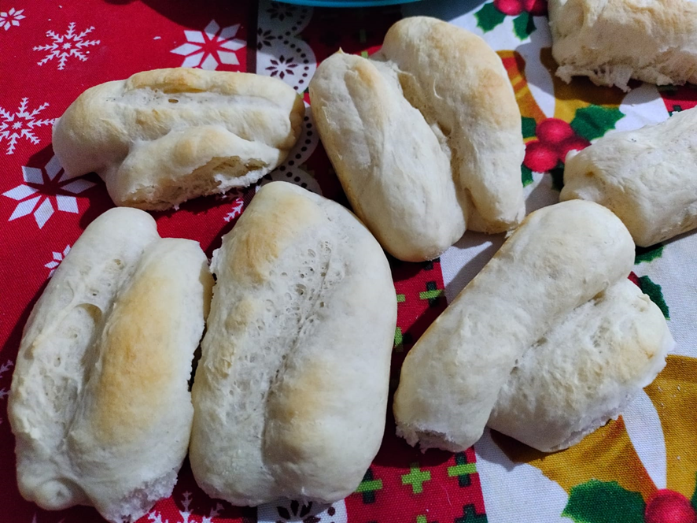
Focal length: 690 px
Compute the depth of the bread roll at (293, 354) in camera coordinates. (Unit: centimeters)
27.2 centimeters.
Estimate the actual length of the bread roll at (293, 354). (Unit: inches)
4.7 inches.
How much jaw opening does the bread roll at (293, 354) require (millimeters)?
73 millimeters.
